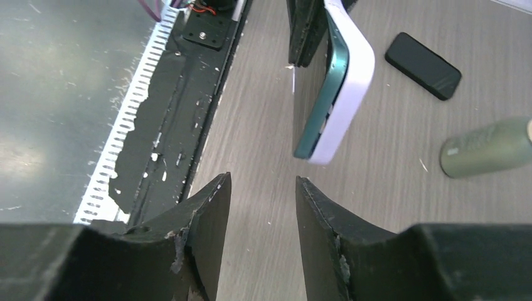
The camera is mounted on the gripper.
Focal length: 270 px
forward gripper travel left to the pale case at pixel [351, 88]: 18 millimeters
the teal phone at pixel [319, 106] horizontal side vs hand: right
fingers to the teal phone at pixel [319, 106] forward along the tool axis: 21 millimeters
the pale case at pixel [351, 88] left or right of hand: right
